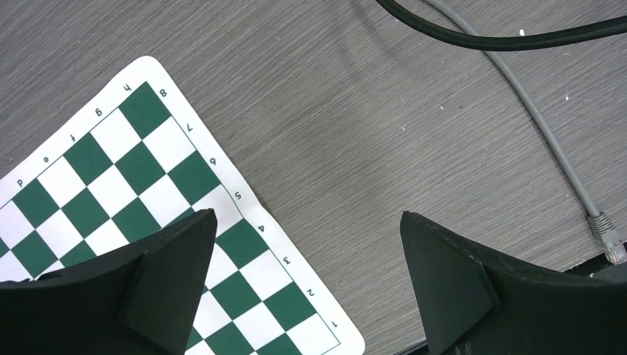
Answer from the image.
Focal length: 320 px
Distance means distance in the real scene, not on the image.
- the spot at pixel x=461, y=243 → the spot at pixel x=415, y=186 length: 17.5 cm
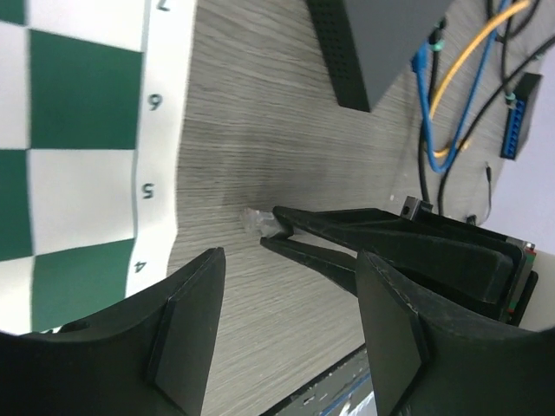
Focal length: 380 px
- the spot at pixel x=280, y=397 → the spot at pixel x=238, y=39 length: 29.4 cm
